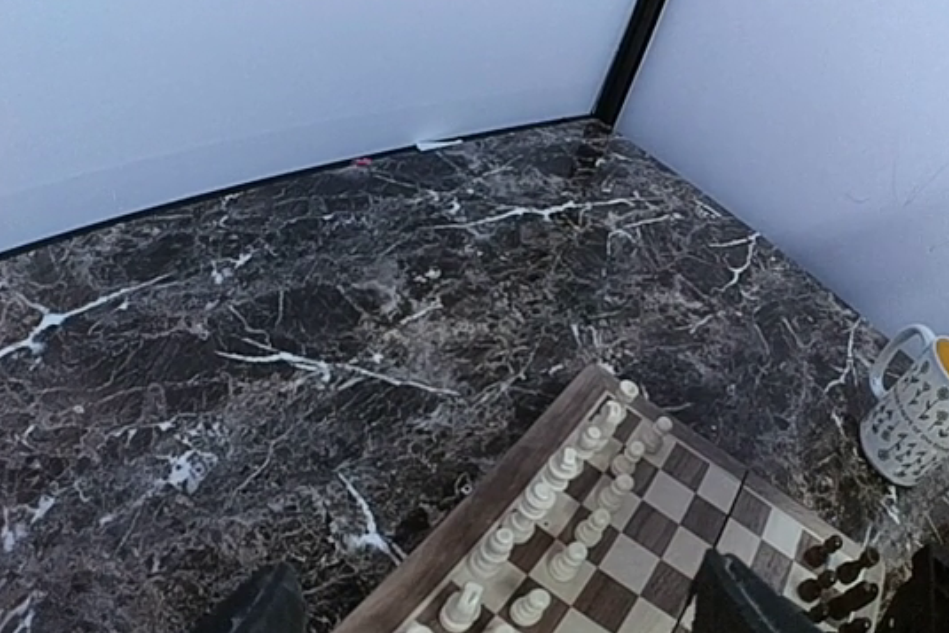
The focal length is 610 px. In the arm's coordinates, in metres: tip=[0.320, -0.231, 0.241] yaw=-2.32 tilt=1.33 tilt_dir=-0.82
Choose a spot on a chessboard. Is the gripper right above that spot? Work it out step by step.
Chessboard: pixel (451, 626)
Where the gripper would land: below the image
Offset right in the image ≈ 0.032 m
Offset up in the image ≈ 0.063 m
Image right, in the arm's axes = (cos(yaw), sin(yaw)) = (cos(-2.32), sin(-2.32)) = (-0.681, -0.732)
Image up, in the arm's axes = (-sin(yaw), cos(yaw)) = (0.732, -0.681)
Move = offset right × image right + offset up × image up = 0.032 × (-0.681, -0.732) + 0.063 × (0.732, -0.681) = (0.024, -0.066) m
Goal = tip + move = (0.320, -0.231) + (0.024, -0.066) = (0.344, -0.297) m
Length of the move = √(0.024² + (-0.066)²) = 0.070 m
Lined up (within 0.02 m)? 0.070 ≥ 0.02, so no
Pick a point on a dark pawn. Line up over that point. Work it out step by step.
Dark pawn: pixel (848, 571)
Where the gripper would land: below the image
Offset right in the image ≈ 0.305 m
Offset up in the image ≈ 0.097 m
Image right, in the arm's axes = (cos(yaw), sin(yaw)) = (cos(-2.32), sin(-2.32)) = (-0.681, -0.732)
Image up, in the arm's axes = (-sin(yaw), cos(yaw)) = (0.732, -0.681)
Move = offset right × image right + offset up × image up = 0.305 × (-0.681, -0.732) + 0.097 × (0.732, -0.681) = (-0.137, -0.289) m
Goal = tip + move = (0.320, -0.231) + (-0.137, -0.289) = (0.183, -0.520) m
Length of the move = √((-0.137)² + (-0.289)²) = 0.320 m
Lined up before the move (within 0.02 m)? 0.320 ≥ 0.02, so no
